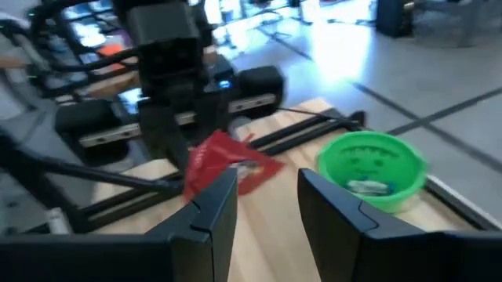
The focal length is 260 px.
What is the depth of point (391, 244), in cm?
5.2
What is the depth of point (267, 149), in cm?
70.4
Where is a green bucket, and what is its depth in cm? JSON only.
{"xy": [366, 155], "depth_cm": 50.9}
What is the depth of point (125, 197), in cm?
66.9
